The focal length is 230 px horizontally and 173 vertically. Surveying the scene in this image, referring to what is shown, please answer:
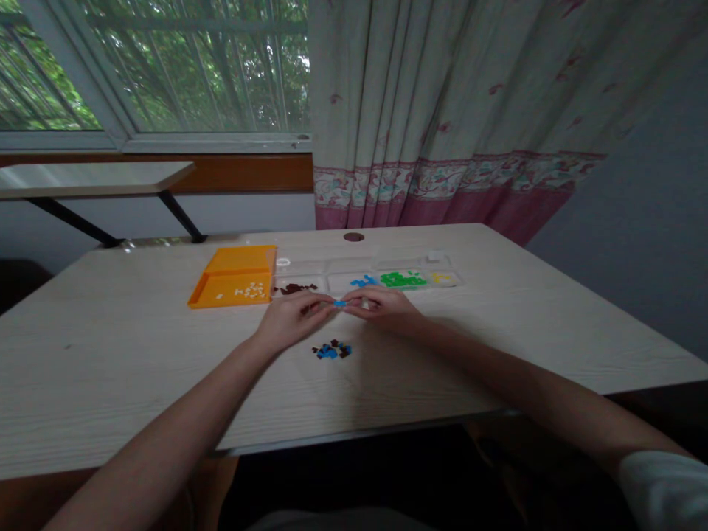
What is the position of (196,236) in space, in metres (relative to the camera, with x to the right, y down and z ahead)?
(-0.378, -0.092, 0.507)

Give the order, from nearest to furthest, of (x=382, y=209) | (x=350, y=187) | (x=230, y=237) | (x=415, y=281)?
(x=415, y=281) < (x=230, y=237) < (x=350, y=187) < (x=382, y=209)

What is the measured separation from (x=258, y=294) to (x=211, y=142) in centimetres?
65.5

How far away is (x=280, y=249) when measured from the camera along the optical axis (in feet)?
1.66

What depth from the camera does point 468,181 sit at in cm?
81.1

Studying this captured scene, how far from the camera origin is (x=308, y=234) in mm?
583

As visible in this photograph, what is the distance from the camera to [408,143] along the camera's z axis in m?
0.61

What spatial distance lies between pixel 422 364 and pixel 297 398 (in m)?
0.16

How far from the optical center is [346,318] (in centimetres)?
35.6

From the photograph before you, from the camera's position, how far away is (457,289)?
440mm

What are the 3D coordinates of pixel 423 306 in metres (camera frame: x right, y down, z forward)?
(0.115, 0.092, 0.398)

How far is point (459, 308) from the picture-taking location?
40.2cm

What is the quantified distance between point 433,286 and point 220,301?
382 millimetres

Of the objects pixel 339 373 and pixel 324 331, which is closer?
pixel 339 373

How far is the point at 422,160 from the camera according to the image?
69.4 cm

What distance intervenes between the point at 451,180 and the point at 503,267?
0.43 m

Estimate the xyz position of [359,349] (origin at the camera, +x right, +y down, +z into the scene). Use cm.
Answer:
(0.6, 15.2, 31.7)

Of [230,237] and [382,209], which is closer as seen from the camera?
[230,237]

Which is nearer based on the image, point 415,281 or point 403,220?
point 415,281

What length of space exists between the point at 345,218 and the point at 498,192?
0.58 m

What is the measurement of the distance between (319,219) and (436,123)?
472mm

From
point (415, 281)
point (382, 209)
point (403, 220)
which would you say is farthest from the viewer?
point (403, 220)

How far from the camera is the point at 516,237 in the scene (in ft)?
3.41
